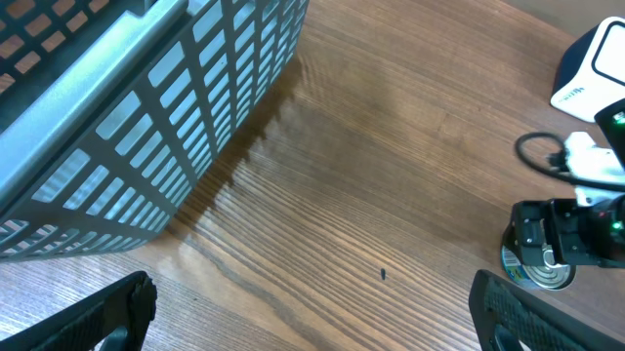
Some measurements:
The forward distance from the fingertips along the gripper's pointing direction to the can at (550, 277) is 20.9 centimeters.
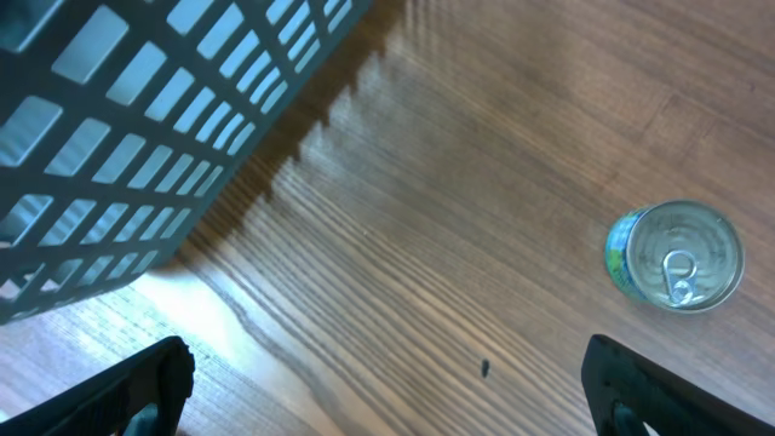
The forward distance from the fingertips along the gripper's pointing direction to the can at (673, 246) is 15.7 centimeters.
